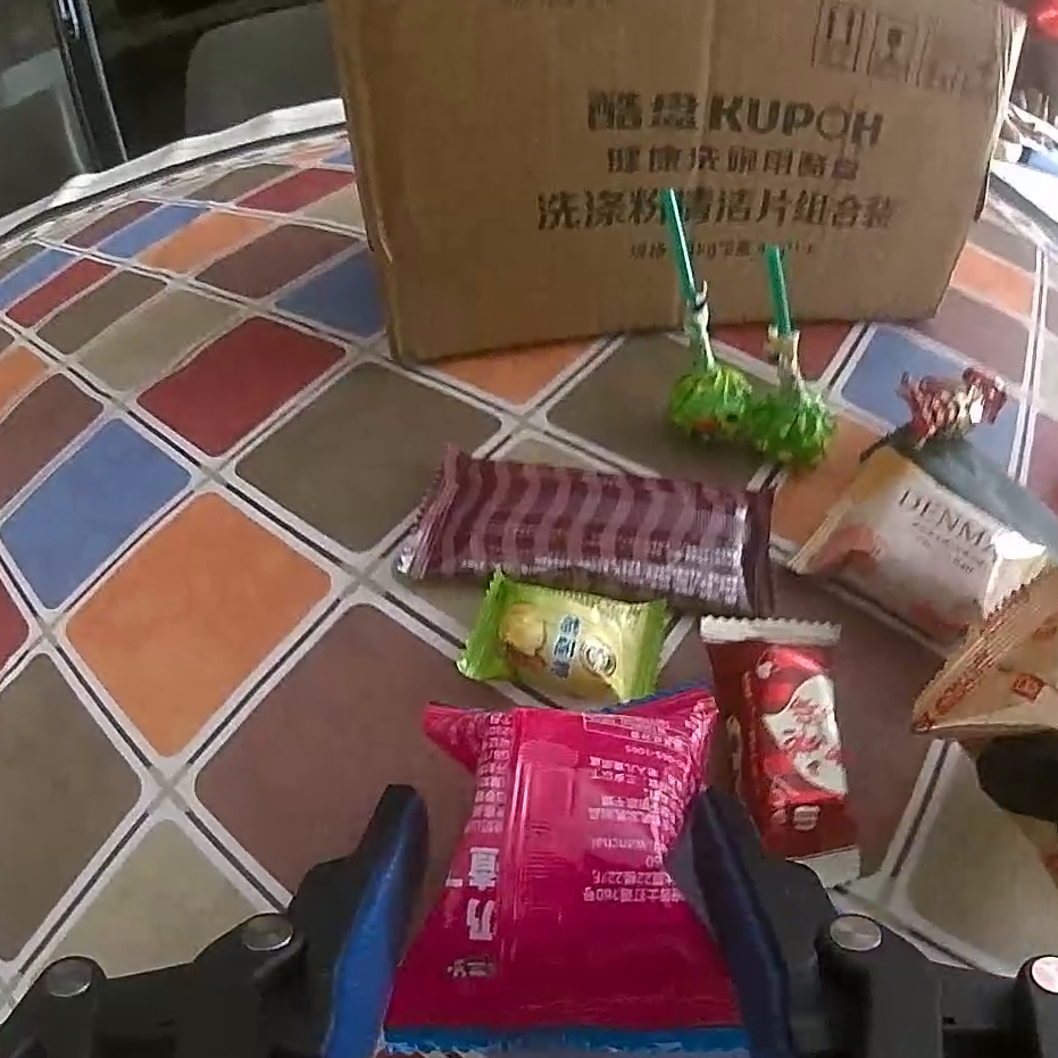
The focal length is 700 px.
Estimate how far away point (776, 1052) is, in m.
0.065
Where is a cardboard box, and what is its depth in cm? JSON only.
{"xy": [532, 78], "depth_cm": 14.8}
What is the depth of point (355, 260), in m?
0.284
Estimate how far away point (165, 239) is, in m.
0.329
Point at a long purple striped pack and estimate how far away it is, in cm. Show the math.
Location: (690, 546)
Edge pixels: (420, 511), (769, 551)
Apparent size = √((769 - 420)² + (551 - 511)²) = 351 px
Actual size ≈ 9.4 cm
Depth = focal length × actual size / apparent size = 700 × 9.4 / 351 = 18.7 cm
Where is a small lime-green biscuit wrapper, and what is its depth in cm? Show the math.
Location: (564, 643)
Edge pixels: (474, 624), (659, 657)
Apparent size = √((659 - 474)² + (657 - 624)²) = 188 px
Actual size ≈ 4.3 cm
Depth = focal length × actual size / apparent size = 700 × 4.3 / 188 = 16.0 cm
